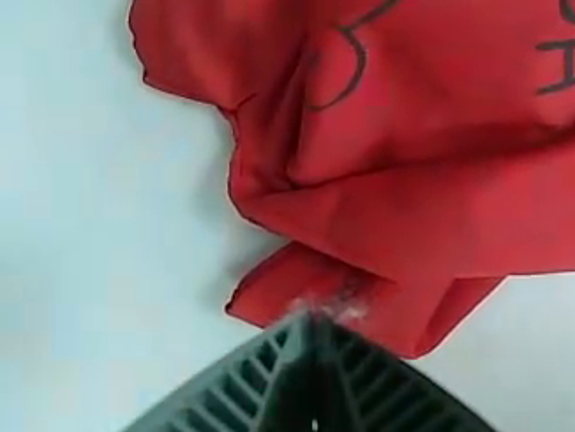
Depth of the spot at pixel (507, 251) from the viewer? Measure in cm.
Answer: Depth: 21.2 cm.
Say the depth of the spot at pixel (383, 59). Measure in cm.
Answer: About 20.9 cm.
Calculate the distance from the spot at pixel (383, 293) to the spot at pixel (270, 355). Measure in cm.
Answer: Close to 11.7 cm.
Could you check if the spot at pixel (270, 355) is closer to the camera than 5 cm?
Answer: No.
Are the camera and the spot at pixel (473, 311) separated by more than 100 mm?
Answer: Yes.
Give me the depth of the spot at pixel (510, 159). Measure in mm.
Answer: The spot at pixel (510, 159) sits about 206 mm away.
